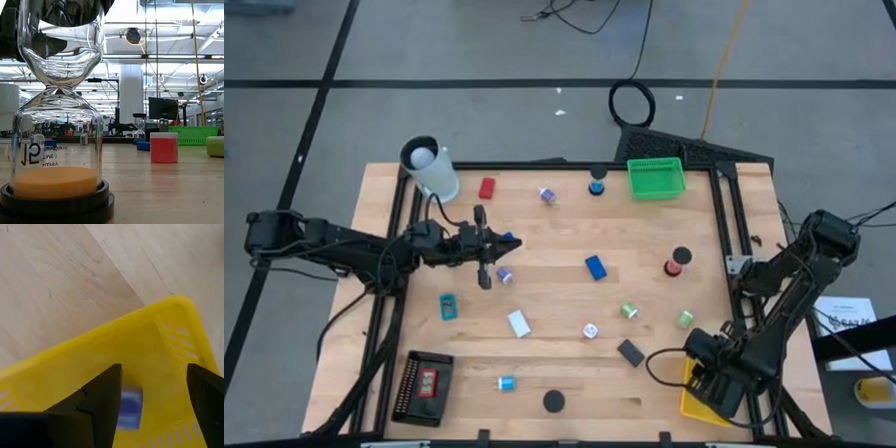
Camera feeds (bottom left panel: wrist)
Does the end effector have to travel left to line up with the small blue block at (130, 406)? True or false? True
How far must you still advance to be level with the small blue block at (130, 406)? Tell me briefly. 1.0 cm from the fingertips.
